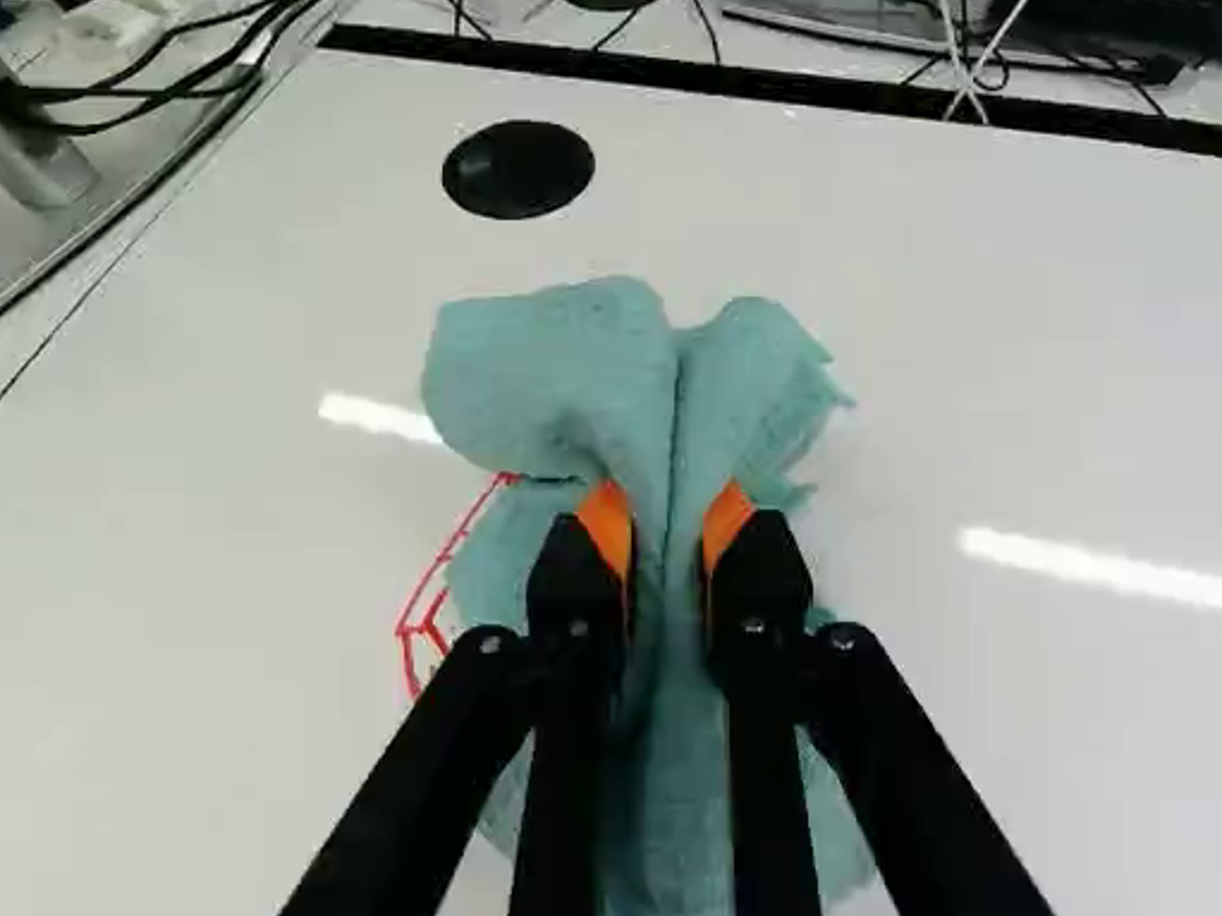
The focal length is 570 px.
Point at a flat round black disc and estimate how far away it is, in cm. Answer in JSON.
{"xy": [520, 166], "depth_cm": 32.2}
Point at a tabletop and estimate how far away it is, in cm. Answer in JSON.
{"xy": [1079, 381], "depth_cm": 25.8}
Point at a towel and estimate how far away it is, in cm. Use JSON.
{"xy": [548, 374], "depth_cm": 17.2}
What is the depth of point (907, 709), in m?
0.108
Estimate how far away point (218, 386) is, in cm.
24.8
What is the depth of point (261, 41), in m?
0.454
